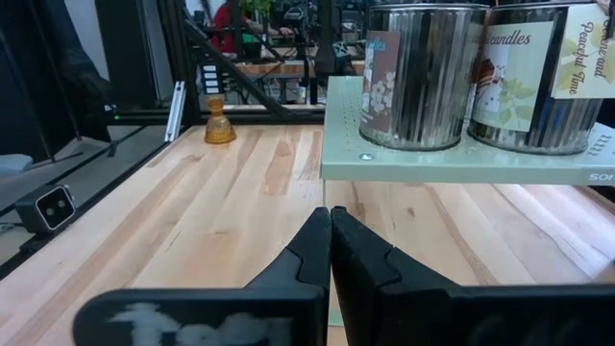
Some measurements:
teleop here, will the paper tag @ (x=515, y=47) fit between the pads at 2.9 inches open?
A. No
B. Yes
B
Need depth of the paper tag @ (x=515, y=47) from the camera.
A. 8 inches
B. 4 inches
A
